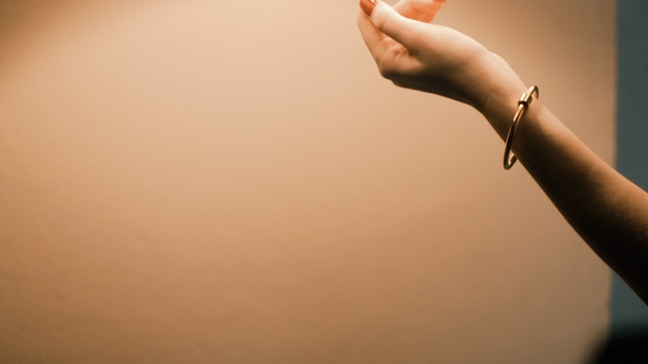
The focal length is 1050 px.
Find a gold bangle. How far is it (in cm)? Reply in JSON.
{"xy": [515, 122], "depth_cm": 77.9}
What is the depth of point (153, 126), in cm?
98.0
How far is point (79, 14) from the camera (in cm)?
94.0
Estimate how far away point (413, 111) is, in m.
1.05
